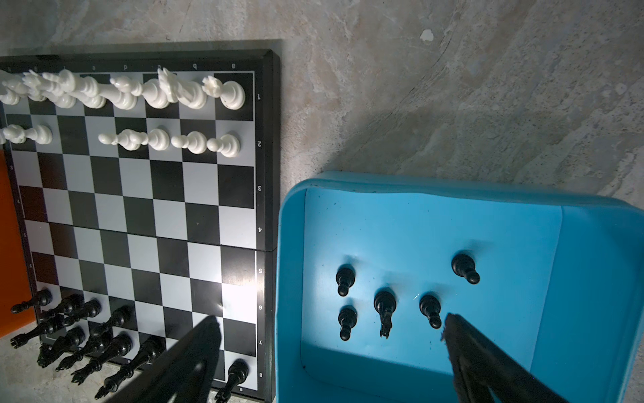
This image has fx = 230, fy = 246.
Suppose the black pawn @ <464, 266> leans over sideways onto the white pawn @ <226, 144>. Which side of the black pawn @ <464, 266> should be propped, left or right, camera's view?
left
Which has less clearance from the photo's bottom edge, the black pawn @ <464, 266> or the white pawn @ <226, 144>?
the black pawn
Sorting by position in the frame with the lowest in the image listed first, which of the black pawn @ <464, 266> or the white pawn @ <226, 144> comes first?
the black pawn
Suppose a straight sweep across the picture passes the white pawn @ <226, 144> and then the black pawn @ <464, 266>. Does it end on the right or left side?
right
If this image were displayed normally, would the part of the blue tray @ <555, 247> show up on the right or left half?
right
